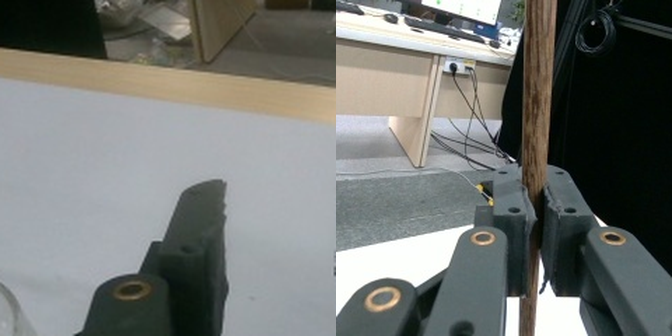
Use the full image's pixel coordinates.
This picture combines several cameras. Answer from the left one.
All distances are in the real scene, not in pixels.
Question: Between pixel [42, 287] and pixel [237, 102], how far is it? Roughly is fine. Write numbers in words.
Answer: Twenty-six centimetres

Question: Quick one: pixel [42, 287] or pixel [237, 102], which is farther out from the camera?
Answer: Pixel [237, 102]

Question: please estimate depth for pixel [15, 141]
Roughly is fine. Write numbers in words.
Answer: Forty-two centimetres

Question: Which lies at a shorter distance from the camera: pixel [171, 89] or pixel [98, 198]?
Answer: Pixel [98, 198]

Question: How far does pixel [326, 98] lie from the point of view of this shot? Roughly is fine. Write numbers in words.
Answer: Forty-three centimetres

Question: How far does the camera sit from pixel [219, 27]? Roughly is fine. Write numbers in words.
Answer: One hundred ninety-one centimetres

